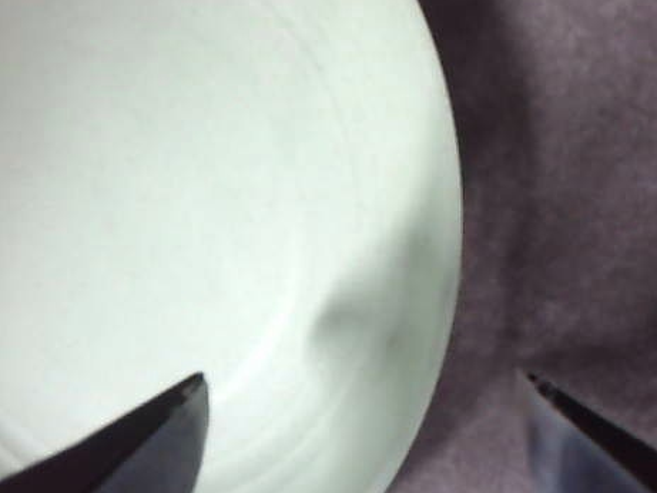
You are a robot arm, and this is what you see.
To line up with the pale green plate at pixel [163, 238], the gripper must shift left.
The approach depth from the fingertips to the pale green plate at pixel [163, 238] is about 0.043 meters.
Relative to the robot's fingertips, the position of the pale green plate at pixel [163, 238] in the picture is higher.
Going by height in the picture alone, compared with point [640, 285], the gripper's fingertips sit lower.
